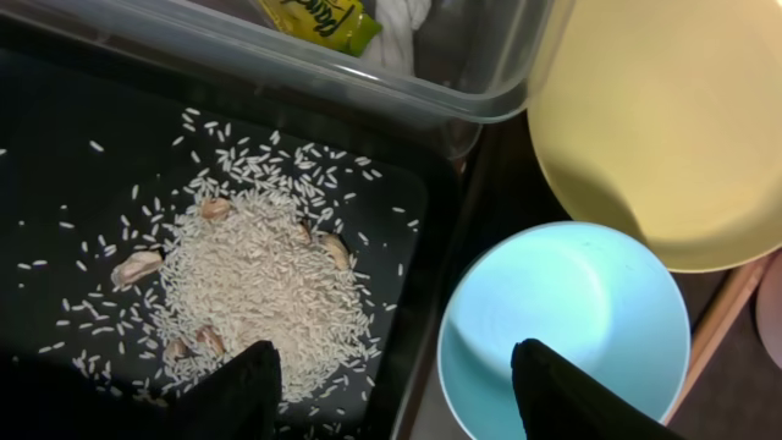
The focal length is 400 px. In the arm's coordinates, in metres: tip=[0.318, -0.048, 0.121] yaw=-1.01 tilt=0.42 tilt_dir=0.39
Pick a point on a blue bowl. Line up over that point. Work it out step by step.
Blue bowl: pixel (568, 286)
Where the gripper would land: (374, 271)
Error right in the picture ≈ 0.113 m
Error up in the picture ≈ -0.008 m
Picture right, in the arm's axes = (cos(yaw), sin(yaw)) = (cos(-1.01), sin(-1.01)) = (0.532, -0.847)
Picture up, in the arm's axes = (-sin(yaw), cos(yaw)) = (0.847, 0.532)
Move = error right × picture right + error up × picture up = 0.113 × (0.532, -0.847) + (-0.008) × (0.847, 0.532) = (0.053, -0.100) m
Goal = tip + move = (0.318, -0.048) + (0.053, -0.100) = (0.371, -0.148) m
Length of the move = √(0.053² + (-0.100)²) = 0.113 m
Lined up before moving (within 0.02 m)? 0.113 ≥ 0.02, so no
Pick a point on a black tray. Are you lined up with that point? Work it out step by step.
Black tray: pixel (75, 91)
Where the gripper would land: (374, 271)
Error right in the picture ≈ -0.159 m
Error up in the picture ≈ 0.097 m
Picture right, in the arm's axes = (cos(yaw), sin(yaw)) = (cos(-1.01), sin(-1.01)) = (0.532, -0.847)
Picture up, in the arm's axes = (-sin(yaw), cos(yaw)) = (0.847, 0.532)
Move = error right × picture right + error up × picture up = -0.159 × (0.532, -0.847) + 0.097 × (0.847, 0.532) = (-0.002, 0.186) m
Goal = tip + move = (0.318, -0.048) + (-0.002, 0.186) = (0.316, 0.138) m
Length of the move = √((-0.002)² + 0.186²) = 0.186 m
Lined up (within 0.02 m)? 0.186 ≥ 0.02, so no
